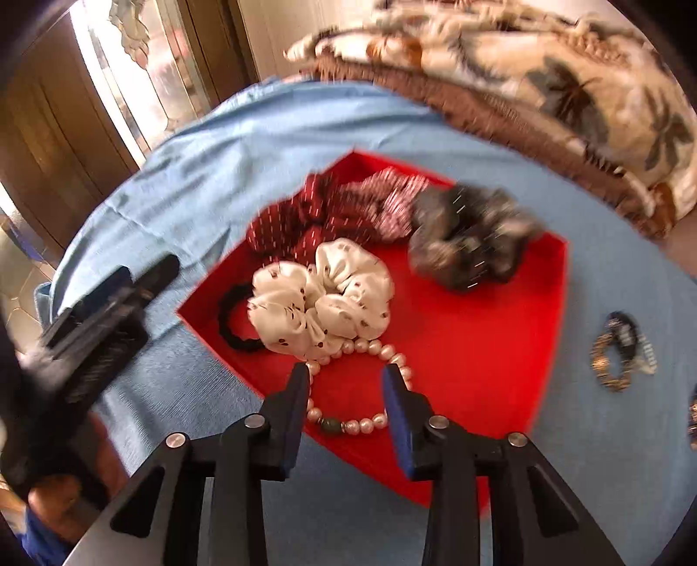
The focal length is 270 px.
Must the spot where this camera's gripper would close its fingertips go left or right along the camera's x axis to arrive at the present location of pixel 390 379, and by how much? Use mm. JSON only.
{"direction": "right", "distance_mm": 18}

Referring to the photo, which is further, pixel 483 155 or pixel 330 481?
pixel 483 155

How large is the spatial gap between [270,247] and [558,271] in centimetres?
23.7

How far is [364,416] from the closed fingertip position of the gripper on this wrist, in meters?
0.04

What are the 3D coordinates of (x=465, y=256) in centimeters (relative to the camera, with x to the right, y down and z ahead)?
(8.3, -3.1, 16.9)

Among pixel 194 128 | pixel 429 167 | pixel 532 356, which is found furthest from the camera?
pixel 194 128

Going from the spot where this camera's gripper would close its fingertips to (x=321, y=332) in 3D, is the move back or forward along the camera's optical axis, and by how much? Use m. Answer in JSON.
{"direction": "forward", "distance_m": 0.029}

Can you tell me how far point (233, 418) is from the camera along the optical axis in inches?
6.27

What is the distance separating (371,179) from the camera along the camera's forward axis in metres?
0.22

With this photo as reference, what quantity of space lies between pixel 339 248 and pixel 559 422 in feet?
0.69

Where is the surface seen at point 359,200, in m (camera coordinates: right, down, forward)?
(0.013, -0.084, 0.212)

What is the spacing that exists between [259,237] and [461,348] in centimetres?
16.5

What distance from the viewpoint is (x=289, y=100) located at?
408mm

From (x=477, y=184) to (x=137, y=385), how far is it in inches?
15.63

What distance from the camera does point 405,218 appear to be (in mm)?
199

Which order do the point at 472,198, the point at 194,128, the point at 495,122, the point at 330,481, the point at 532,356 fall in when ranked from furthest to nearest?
the point at 194,128, the point at 495,122, the point at 472,198, the point at 532,356, the point at 330,481

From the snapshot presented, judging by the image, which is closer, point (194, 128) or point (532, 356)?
point (532, 356)

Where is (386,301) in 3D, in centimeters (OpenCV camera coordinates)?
(2.7, 0.1, 17.0)

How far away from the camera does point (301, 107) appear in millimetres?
403

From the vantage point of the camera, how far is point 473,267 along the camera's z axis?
0.562 feet

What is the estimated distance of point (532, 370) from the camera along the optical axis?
0.487ft

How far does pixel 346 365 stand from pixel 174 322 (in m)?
0.15

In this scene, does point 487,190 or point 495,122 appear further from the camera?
point 495,122

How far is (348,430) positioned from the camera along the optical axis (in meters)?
0.15

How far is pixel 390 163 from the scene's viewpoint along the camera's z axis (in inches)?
9.31

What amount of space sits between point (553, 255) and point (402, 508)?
23.9 centimetres

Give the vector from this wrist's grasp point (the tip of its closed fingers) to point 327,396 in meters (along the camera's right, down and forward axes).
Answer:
(-0.011, 0.024, 0.034)
